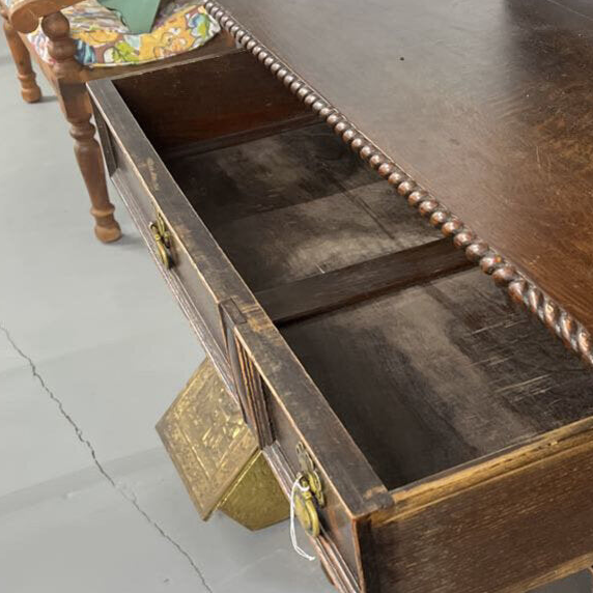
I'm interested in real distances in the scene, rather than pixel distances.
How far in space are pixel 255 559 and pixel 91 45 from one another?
1.44 metres

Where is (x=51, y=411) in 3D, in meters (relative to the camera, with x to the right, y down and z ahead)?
(-0.51, 0.24, 2.23)

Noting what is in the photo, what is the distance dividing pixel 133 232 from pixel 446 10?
6.08 ft

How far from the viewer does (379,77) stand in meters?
1.04

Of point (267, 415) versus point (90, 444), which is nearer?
point (267, 415)

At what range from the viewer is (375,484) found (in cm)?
67

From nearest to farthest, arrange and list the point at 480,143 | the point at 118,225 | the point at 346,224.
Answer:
the point at 480,143
the point at 346,224
the point at 118,225

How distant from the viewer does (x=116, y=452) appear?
208 centimetres

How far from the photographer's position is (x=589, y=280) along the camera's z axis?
0.69 m

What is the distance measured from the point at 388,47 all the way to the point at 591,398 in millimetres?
468

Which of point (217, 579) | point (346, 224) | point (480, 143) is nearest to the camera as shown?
point (480, 143)

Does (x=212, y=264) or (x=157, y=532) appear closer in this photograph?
(x=212, y=264)

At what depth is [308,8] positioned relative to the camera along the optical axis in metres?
1.26

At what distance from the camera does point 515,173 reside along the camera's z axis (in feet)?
2.74

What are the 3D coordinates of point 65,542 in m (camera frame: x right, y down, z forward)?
(-0.41, 0.44, 1.87)

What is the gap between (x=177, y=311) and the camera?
2487 mm

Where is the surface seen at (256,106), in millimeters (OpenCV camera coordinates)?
(-51, -247, 1401)

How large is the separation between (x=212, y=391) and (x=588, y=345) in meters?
1.35

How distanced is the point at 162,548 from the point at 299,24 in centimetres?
100

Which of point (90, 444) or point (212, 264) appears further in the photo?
point (90, 444)

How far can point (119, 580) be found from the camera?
1773 millimetres

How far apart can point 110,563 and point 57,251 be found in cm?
124

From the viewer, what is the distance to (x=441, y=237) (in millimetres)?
1104
